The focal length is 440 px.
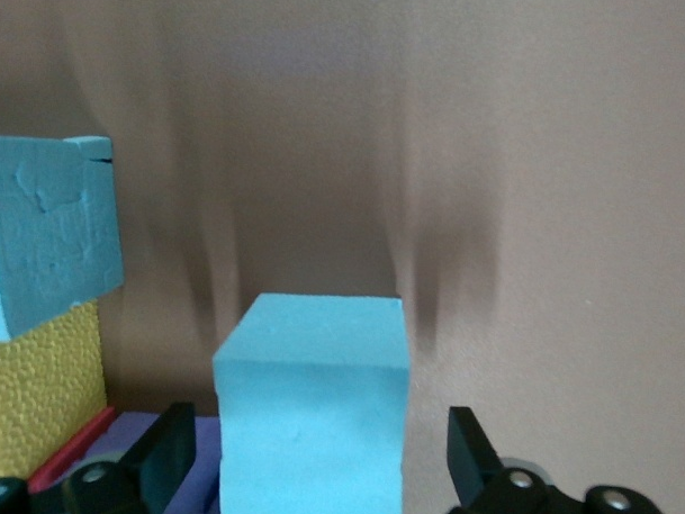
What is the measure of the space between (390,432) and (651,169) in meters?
0.14

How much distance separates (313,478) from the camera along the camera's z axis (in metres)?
0.13

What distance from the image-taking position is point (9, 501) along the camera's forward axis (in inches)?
3.83

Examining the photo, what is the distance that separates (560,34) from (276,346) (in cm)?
14.4

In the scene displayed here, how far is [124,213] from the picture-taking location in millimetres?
179

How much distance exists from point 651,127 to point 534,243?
5.7 cm

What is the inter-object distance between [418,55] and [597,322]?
0.413ft

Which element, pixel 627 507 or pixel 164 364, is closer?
pixel 627 507

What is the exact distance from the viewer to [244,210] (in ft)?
0.57

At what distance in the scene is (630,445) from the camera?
0.18 metres

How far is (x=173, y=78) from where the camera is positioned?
166 mm

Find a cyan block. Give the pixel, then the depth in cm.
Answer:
(313,406), 12.4 cm

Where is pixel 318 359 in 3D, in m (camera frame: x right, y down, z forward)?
(-0.007, 0.029, 0.123)

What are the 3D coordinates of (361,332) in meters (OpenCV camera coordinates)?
(0.006, 0.025, 0.144)

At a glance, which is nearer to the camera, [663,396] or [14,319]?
[14,319]

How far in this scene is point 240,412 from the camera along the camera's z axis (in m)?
0.13

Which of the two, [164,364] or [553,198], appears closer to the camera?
[553,198]

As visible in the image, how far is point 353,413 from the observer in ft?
0.40
